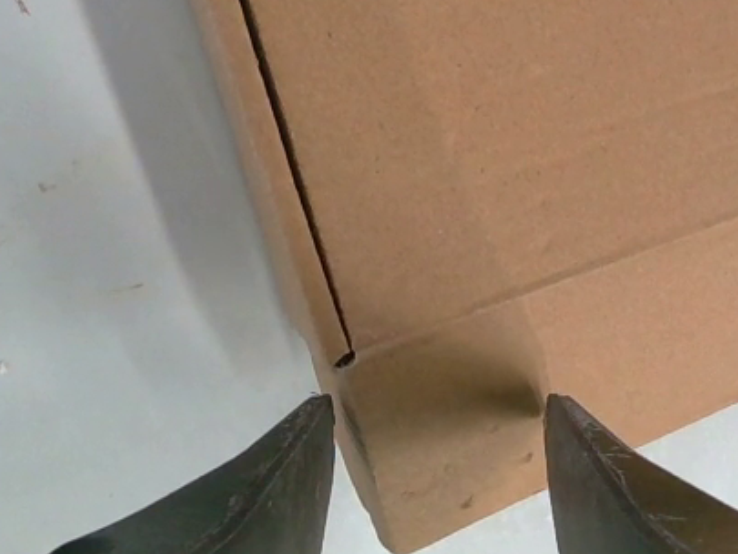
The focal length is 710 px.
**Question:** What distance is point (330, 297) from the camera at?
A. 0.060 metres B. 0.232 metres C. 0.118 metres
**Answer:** C.

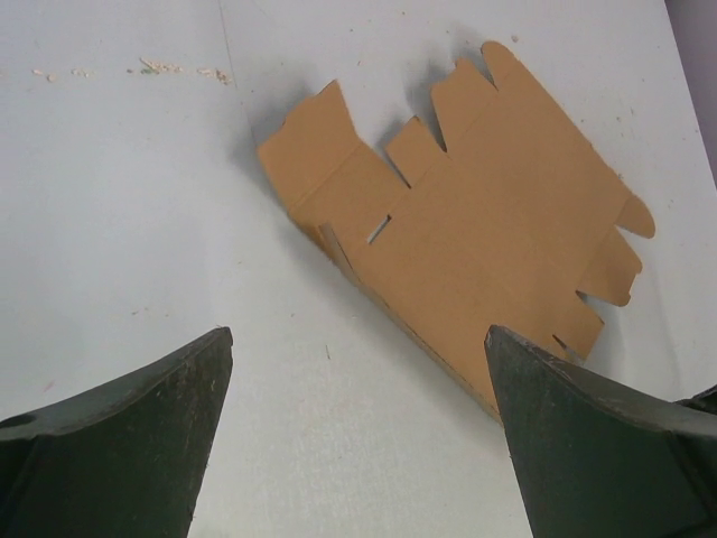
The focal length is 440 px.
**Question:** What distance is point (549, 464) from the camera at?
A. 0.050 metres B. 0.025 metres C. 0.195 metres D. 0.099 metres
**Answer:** D.

